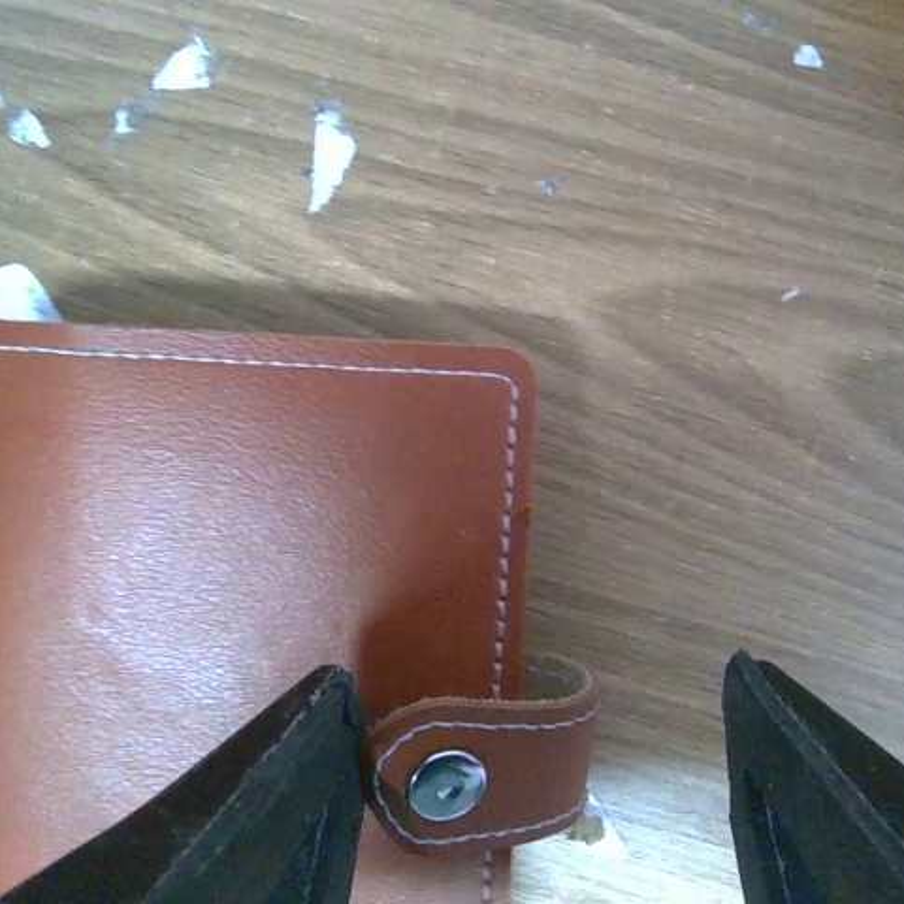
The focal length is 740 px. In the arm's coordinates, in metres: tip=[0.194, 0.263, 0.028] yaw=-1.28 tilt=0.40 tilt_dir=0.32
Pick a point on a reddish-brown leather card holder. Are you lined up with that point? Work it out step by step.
Reddish-brown leather card holder: pixel (208, 516)
Where the gripper would land: (547, 708)
Gap right in the image ≈ -0.044 m
Gap up in the image ≈ 0.026 m
Image right, in the arm's axes = (cos(yaw), sin(yaw)) = (cos(-1.28), sin(-1.28)) = (0.287, -0.958)
Image up, in the arm's axes = (-sin(yaw), cos(yaw)) = (0.958, 0.287)
Move = gap right × image right + gap up × image up = -0.044 × (0.287, -0.958) + 0.026 × (0.958, 0.287) = (0.012, 0.050) m
Target = tip + move = (0.194, 0.263) + (0.012, 0.050) = (0.206, 0.313) m
Length of the move = √(0.012² + 0.050²) = 0.051 m
Lined up (within 0.02 m)? 0.051 ≥ 0.02, so no
